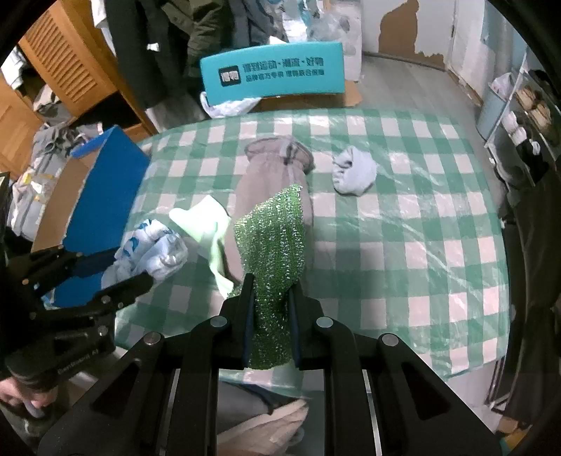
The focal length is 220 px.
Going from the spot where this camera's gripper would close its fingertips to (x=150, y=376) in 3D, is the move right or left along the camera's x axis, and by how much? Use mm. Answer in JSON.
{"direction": "left", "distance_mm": 38}

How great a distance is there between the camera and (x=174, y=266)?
0.528ft

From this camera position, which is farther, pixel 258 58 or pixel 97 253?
pixel 258 58

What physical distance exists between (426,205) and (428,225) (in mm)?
30

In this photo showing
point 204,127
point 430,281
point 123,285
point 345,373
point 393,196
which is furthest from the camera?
point 204,127

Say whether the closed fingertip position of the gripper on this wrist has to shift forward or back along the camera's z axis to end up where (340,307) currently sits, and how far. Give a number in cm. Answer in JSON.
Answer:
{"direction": "forward", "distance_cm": 8.9}

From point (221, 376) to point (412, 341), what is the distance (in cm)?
21.5

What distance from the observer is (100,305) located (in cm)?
10.2

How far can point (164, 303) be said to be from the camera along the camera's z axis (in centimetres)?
25.2

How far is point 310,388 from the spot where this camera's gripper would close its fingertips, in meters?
0.131

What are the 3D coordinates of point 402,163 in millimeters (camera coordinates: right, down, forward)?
(196, -95, 271)

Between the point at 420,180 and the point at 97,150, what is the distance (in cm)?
59.7

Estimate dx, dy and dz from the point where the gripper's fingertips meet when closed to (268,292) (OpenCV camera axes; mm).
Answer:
(-3, -5, -26)

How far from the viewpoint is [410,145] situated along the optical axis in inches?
10.76

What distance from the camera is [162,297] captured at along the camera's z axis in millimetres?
257

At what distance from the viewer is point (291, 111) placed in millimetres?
331

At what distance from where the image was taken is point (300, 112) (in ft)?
1.068

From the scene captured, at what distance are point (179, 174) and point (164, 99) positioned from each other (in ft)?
1.373

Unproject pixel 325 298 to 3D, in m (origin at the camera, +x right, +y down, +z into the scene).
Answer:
(0.060, 0.080, 0.227)

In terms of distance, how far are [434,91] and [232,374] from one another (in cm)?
155.2

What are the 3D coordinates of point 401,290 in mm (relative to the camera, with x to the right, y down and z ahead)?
(151, 74, 211)

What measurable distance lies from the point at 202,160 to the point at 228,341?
1.083ft

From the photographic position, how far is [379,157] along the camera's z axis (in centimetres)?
28.3

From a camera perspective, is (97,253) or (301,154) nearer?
(97,253)

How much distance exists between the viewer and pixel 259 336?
10.2cm

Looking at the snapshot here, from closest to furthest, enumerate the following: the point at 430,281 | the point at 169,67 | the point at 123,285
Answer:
the point at 123,285 → the point at 430,281 → the point at 169,67

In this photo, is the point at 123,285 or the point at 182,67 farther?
the point at 182,67
